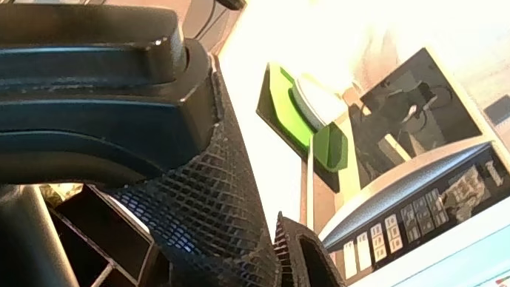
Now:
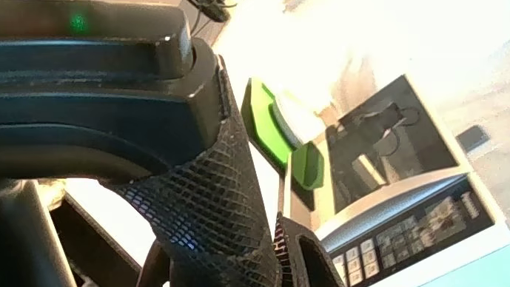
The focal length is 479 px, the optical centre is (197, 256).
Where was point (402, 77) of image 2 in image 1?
[423, 50]
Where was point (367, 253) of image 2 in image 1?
[391, 228]
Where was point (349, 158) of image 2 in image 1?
[374, 138]
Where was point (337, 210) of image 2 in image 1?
[361, 188]
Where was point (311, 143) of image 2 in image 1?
[334, 124]
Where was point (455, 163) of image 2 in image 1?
[479, 132]
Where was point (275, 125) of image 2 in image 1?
[296, 108]
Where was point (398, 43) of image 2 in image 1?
[420, 17]
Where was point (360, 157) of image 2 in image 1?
[386, 136]
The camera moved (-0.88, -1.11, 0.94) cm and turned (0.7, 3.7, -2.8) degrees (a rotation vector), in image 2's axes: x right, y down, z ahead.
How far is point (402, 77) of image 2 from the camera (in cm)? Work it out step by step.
Match in image 1: (423, 50)
Lens distortion: small
Corrected for the turn = (423, 50) rotated by (-0.7, -3.7, 2.8) degrees = (394, 73)
Parallax in x = 394 - 402 = -8 px, too small to triangulate
Estimated depth ~ 78.5 cm
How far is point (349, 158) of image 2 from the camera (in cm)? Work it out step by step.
Match in image 1: (374, 138)
Lens distortion: small
Corrected for the turn = (374, 138) rotated by (-0.7, -3.7, 2.8) degrees = (344, 154)
Parallax in x = 344 - 349 = -5 px, too small to triangulate
Estimated depth ~ 76.1 cm
